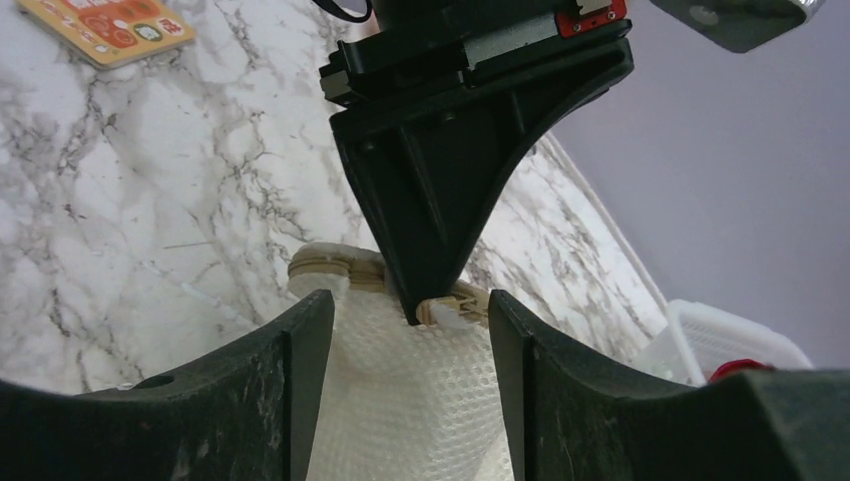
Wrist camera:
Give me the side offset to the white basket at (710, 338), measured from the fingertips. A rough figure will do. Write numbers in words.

Two hundred ninety-one millimetres right.

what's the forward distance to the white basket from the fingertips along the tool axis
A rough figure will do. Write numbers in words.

One hundred nineteen millimetres.

